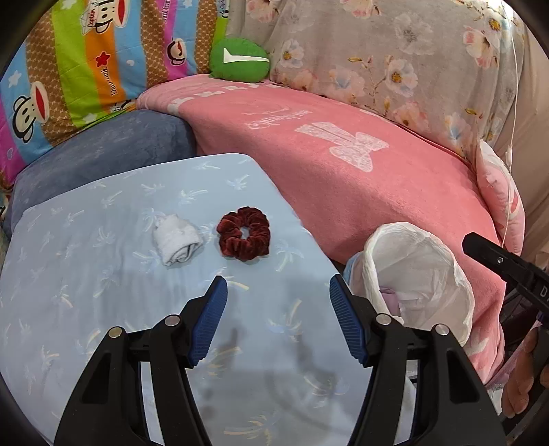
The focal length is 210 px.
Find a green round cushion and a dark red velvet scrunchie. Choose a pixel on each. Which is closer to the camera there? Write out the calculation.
Green round cushion: at (229, 55), depth: about 85.6 cm
Dark red velvet scrunchie: at (248, 217), depth: about 29.6 cm
Compare the depths: 29.6 < 85.6
Closer to the camera: dark red velvet scrunchie
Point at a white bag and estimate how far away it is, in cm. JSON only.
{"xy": [403, 257], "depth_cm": 38.4}
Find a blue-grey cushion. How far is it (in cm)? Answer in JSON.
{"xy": [140, 138], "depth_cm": 52.6}
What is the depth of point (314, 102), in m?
0.777
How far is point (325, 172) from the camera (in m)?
0.420
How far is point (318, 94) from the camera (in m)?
0.955
